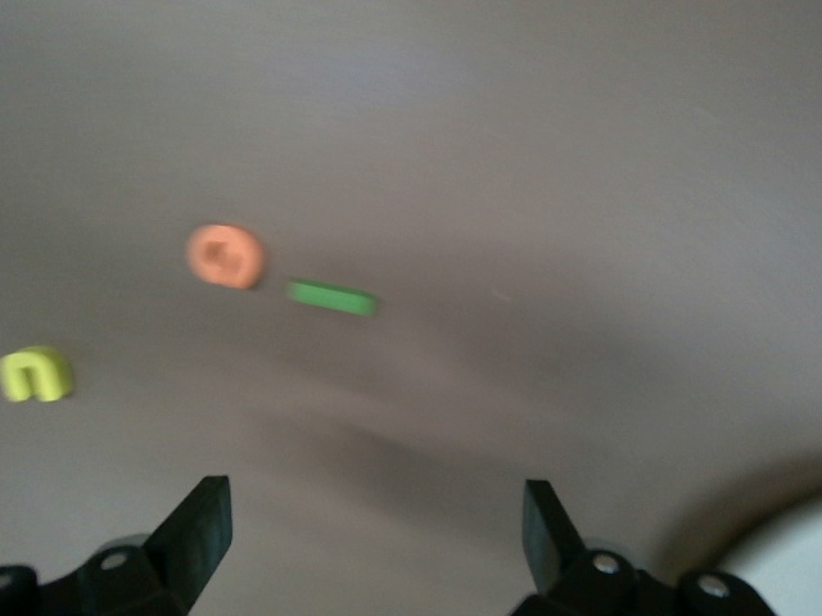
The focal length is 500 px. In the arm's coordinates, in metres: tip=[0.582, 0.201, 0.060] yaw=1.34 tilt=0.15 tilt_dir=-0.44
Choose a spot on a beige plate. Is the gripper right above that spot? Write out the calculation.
Beige plate: pixel (785, 565)
Spot straight below the gripper: (393, 403)
Gap right in the image ≈ 0.186 m
Gap up in the image ≈ -0.080 m
Image right, in the arm's axes = (cos(yaw), sin(yaw)) = (cos(1.34), sin(1.34)) = (0.229, 0.973)
Image up, in the arm's axes = (-sin(yaw), cos(yaw)) = (-0.973, 0.229)
Move = gap right × image right + gap up × image up = 0.186 × (0.229, 0.973) + (-0.080) × (-0.973, 0.229) = (0.120, 0.163) m
New position = tip + move = (0.582, 0.201) + (0.120, 0.163) = (0.702, 0.364) m
Length of the move = √(0.120² + 0.163²) = 0.202 m
Lined up (within 0.02 m)? 0.202 ≥ 0.02, so no
